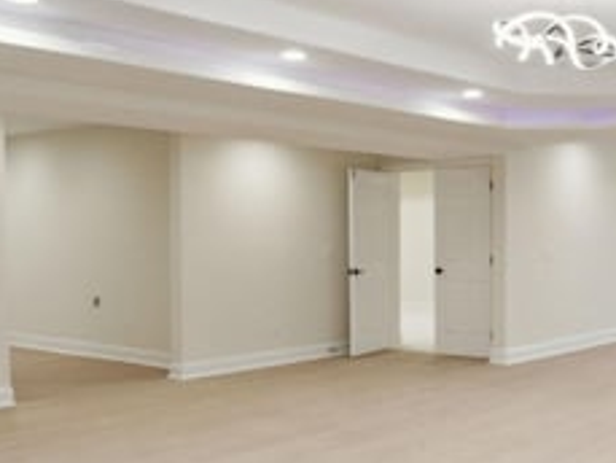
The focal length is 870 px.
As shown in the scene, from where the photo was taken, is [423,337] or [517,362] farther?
[423,337]

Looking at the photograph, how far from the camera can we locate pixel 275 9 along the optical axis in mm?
5416

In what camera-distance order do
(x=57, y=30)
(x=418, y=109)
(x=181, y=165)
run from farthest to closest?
(x=181, y=165) → (x=418, y=109) → (x=57, y=30)

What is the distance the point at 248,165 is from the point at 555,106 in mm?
3160

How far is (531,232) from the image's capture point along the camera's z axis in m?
9.19

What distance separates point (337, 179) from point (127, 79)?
4186 mm

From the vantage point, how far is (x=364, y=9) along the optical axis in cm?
542

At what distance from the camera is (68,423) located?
6.64 m

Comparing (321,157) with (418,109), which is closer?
(418,109)

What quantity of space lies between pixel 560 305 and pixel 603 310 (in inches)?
37.0

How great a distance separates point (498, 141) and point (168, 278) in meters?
3.61

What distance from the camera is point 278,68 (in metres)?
6.32

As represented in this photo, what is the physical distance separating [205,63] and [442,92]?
7.62 feet

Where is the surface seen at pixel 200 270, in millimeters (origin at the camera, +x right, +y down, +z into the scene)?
(-960, 378, 8677)

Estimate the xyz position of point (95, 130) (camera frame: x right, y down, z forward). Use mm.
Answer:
(-2159, -1064, 9951)

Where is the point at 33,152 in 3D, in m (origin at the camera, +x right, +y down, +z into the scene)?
(-2.99, -0.89, 10.75)

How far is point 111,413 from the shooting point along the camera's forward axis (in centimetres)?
696

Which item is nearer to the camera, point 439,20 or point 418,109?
point 439,20

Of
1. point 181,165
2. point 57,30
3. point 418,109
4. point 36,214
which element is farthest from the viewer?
point 36,214

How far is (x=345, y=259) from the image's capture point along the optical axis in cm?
993

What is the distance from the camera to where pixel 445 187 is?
380 inches

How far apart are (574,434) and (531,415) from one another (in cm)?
67

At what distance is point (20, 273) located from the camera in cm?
1105
